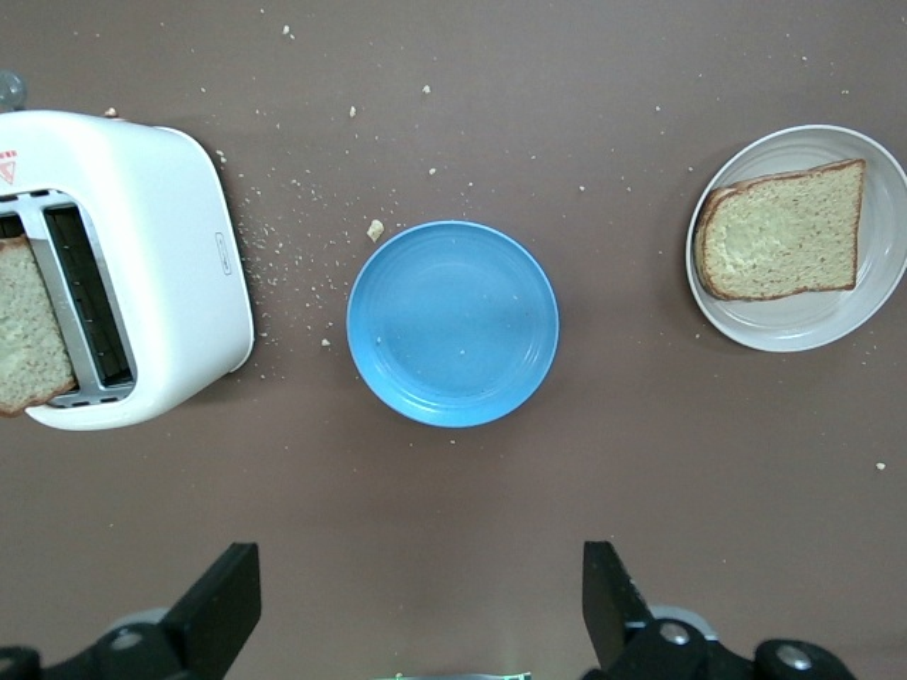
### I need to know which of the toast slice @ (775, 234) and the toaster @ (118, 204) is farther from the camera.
The toast slice.

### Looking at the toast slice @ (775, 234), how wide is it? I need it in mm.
Approximately 144 mm.

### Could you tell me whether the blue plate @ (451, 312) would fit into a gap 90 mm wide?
No.

